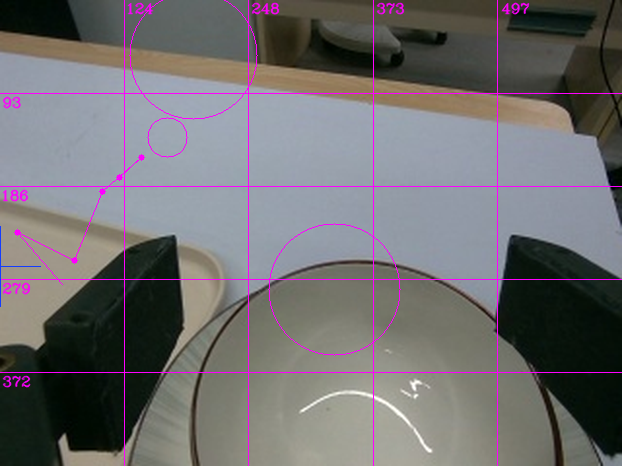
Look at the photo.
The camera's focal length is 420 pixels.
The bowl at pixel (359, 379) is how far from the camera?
7.6 in

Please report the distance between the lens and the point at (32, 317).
9.3 in

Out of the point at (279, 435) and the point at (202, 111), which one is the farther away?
the point at (202, 111)

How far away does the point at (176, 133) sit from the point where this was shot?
14.7 in

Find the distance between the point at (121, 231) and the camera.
10.7 in

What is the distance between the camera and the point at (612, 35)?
45.2 in

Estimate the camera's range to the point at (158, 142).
14.2 in

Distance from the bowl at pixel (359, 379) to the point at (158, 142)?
10.6 in

